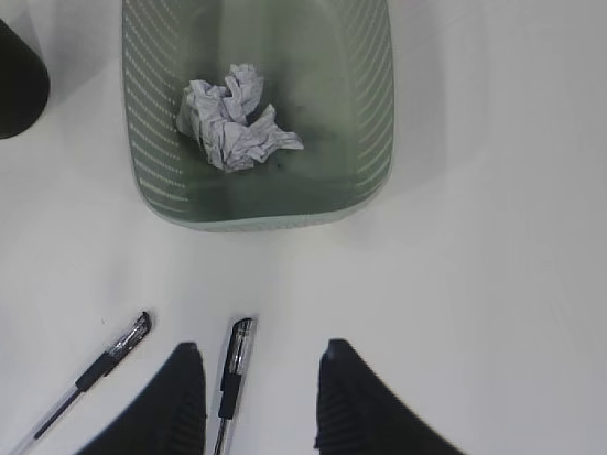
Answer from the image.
From the tips of the fingers, how far is it to the green basket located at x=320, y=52?
1: 56.4 centimeters 2: 32.6 centimeters 3: 169.4 centimeters 4: 97.8 centimeters
2
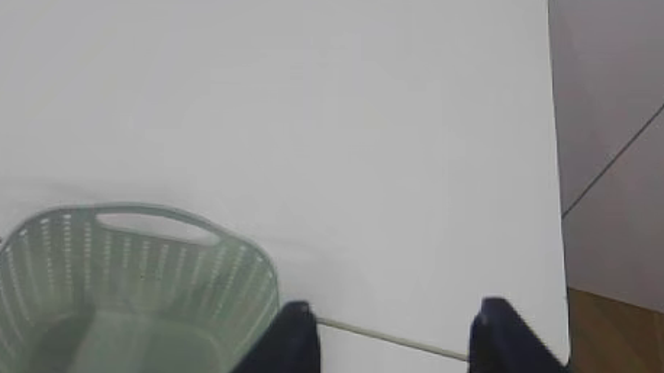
From the tips of the fingers, how far is it to the green basket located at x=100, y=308?
1: 19.2 centimeters 2: 38.7 centimeters
2
